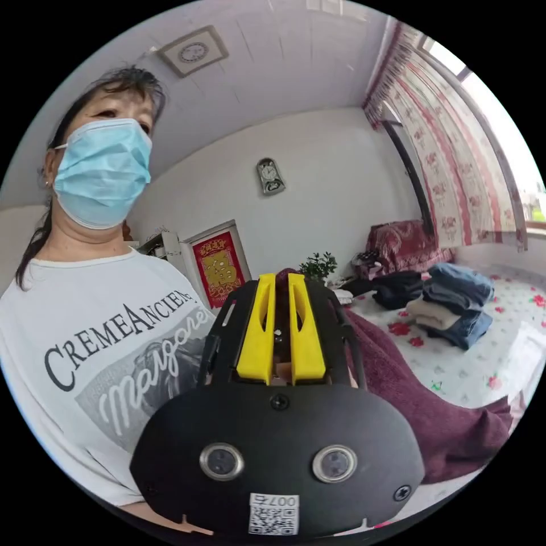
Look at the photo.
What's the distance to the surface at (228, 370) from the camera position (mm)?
59 mm
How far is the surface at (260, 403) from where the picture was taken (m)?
0.043 m
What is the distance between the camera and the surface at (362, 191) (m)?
1.773 m
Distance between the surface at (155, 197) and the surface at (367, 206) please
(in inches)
151.1 in
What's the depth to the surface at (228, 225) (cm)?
238.4 cm
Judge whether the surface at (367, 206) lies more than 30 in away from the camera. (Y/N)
Y
